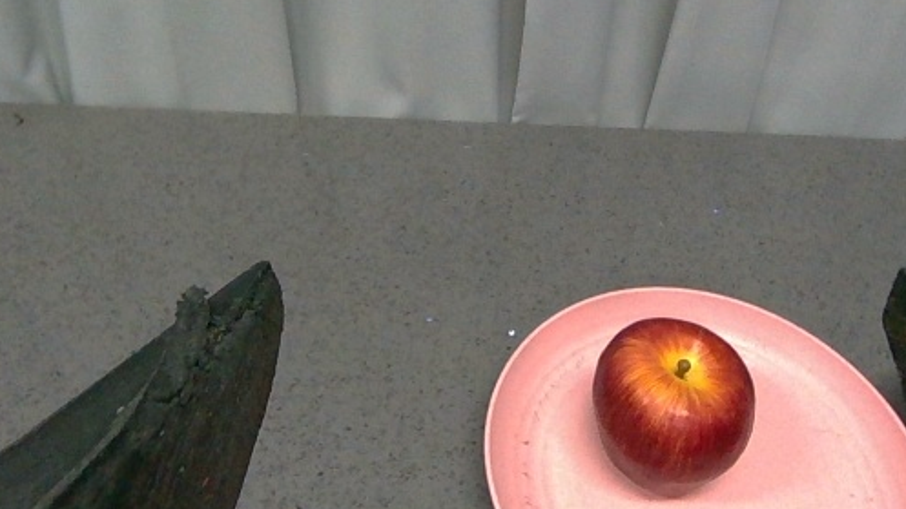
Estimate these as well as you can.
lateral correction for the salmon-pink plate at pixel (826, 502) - right
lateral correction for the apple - right
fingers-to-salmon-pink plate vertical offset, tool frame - 0.273 meters down
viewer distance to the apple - 0.346 meters
